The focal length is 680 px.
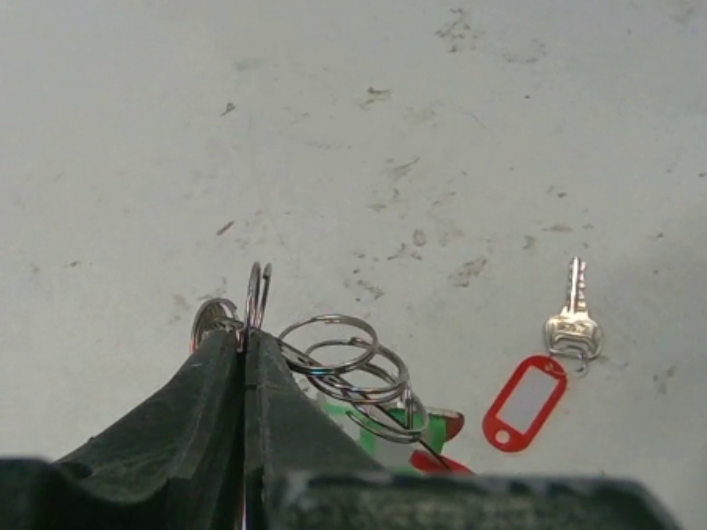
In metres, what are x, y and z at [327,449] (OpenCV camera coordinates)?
(-0.003, 0.022, 0.082)

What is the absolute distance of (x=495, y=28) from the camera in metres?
0.432

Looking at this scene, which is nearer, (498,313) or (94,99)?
(498,313)

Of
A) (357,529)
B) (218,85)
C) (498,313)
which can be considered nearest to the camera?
(357,529)

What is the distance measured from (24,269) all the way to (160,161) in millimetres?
110

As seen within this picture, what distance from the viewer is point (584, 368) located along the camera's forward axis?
0.325m

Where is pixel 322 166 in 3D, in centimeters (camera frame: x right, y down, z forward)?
(-1.9, -5.8, 40.3)

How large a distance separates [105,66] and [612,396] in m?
0.394

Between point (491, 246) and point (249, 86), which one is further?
point (249, 86)

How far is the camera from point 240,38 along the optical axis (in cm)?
46.8

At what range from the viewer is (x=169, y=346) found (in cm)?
36.2

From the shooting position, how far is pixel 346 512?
1.26 inches

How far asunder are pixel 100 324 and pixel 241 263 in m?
0.089

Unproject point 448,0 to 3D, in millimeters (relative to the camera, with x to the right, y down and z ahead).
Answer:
(60, -172, 451)

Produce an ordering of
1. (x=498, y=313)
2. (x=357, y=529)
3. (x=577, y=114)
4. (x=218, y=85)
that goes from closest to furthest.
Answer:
(x=357, y=529)
(x=498, y=313)
(x=577, y=114)
(x=218, y=85)

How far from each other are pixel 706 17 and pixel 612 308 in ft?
0.633

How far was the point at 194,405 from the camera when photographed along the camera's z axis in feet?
0.313

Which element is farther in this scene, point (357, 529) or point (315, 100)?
point (315, 100)

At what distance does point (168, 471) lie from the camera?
0.072 m

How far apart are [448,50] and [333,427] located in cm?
37.8

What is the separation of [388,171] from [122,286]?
6.64 inches

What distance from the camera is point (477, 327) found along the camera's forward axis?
13.46 inches

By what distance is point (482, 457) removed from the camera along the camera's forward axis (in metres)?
0.312
